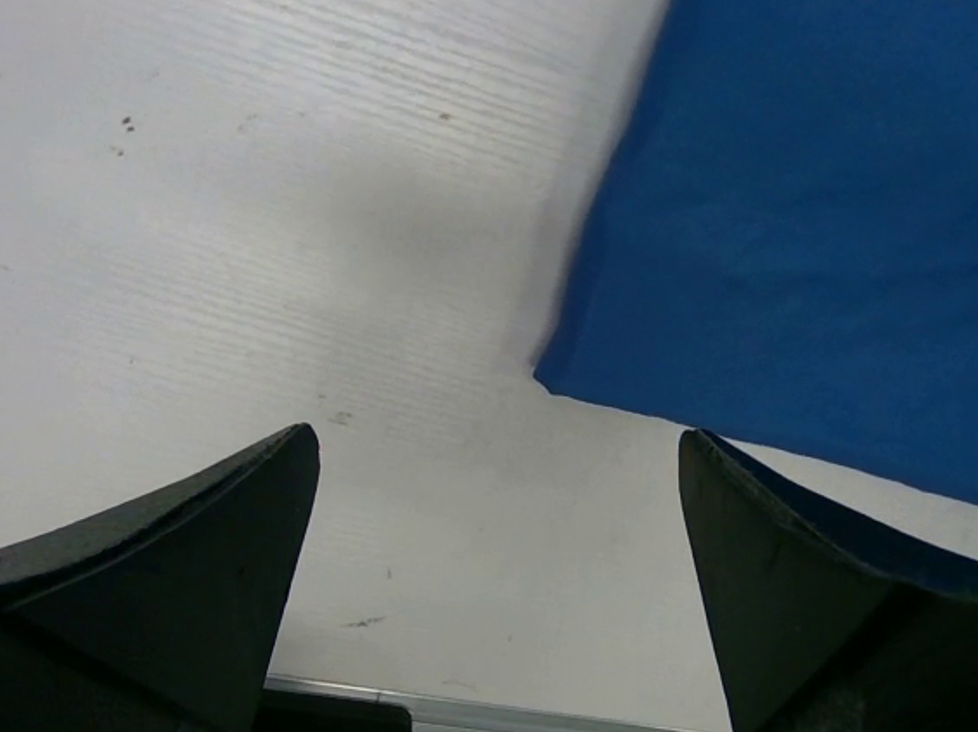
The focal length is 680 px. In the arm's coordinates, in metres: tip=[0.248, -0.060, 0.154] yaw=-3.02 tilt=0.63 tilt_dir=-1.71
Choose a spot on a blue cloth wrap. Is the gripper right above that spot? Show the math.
Blue cloth wrap: pixel (838, 199)
Where the gripper would land: (453, 311)
Gap right in the image ≈ 0.156 m
Gap up in the image ≈ 0.045 m
Image right, in the arm's axes = (cos(yaw), sin(yaw)) = (cos(-3.02), sin(-3.02)) = (-0.993, -0.121)
Image up, in the arm's axes = (-sin(yaw), cos(yaw)) = (0.121, -0.993)
Move = gap right × image right + gap up × image up = 0.156 × (-0.993, -0.121) + 0.045 × (0.121, -0.993) = (-0.149, -0.064) m
New position = tip + move = (0.248, -0.060) + (-0.149, -0.064) = (0.099, -0.124) m
Distance to move = √((-0.149)² + (-0.064)²) = 0.162 m
Lined up (within 0.02 m)? 0.162 ≥ 0.02, so no
